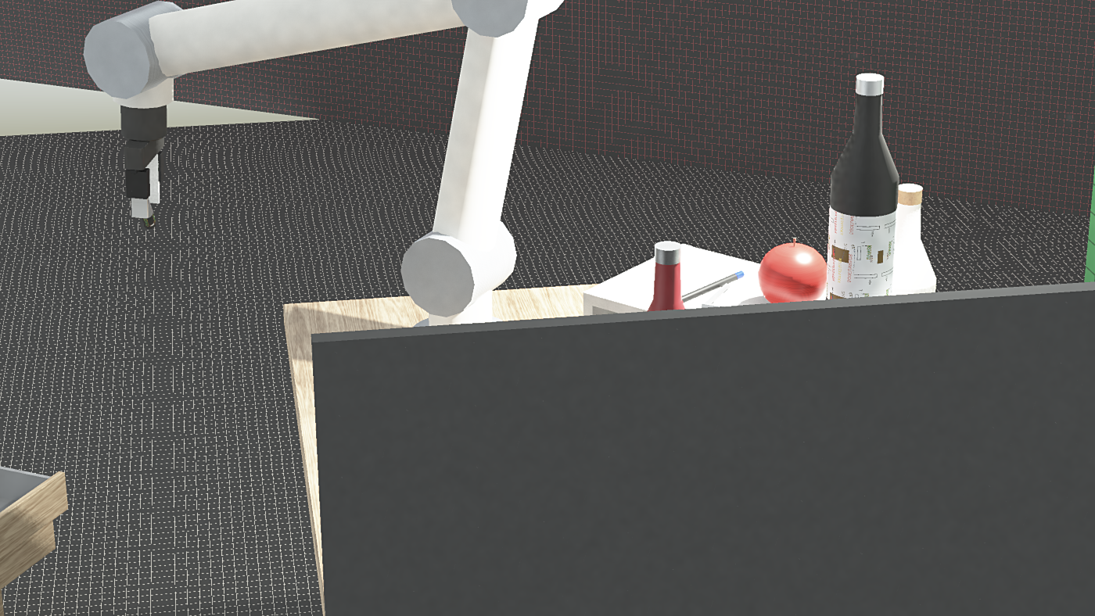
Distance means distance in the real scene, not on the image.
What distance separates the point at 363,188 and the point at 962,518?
14.679 feet

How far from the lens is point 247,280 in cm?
576.0

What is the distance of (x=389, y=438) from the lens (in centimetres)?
196.3

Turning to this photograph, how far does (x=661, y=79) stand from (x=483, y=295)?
3.740m

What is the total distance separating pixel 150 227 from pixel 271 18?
42.8cm

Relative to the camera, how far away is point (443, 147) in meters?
6.789

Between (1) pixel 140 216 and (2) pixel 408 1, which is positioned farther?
(1) pixel 140 216

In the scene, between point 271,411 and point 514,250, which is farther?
point 271,411

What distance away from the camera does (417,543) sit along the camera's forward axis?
200.6 centimetres

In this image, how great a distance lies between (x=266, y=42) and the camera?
2867 millimetres

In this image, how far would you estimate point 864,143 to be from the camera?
97.31 inches

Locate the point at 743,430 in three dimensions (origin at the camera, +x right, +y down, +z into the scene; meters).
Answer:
(0.178, 0.111, 2.016)

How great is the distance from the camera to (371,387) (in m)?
1.942

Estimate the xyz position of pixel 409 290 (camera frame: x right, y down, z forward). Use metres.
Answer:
(-0.179, -0.023, 2.876)

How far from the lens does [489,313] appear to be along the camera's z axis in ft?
9.542

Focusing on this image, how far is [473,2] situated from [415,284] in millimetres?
394

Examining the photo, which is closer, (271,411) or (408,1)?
(408,1)
